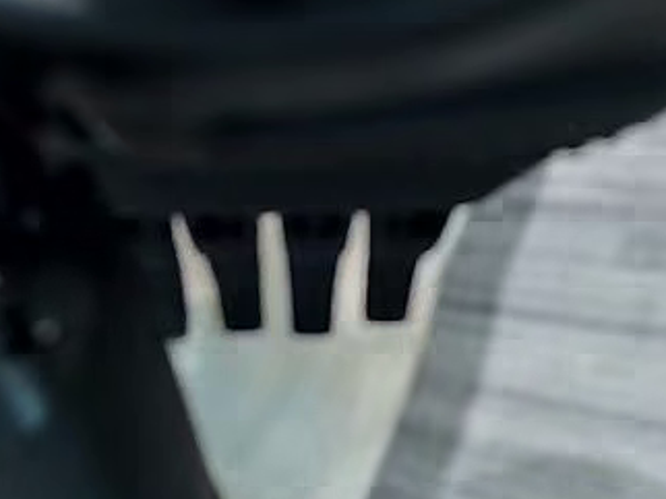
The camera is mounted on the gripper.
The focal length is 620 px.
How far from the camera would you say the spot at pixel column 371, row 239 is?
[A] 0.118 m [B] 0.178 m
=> A
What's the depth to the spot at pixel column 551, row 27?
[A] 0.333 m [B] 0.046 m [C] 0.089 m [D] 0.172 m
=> B
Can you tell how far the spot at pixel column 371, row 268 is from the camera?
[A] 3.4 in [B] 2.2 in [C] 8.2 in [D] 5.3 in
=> D
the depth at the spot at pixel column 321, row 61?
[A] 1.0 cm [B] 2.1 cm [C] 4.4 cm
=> C
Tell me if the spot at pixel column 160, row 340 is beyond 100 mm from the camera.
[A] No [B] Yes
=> A
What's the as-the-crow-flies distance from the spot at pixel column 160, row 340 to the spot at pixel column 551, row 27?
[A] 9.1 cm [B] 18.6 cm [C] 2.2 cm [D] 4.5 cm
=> D
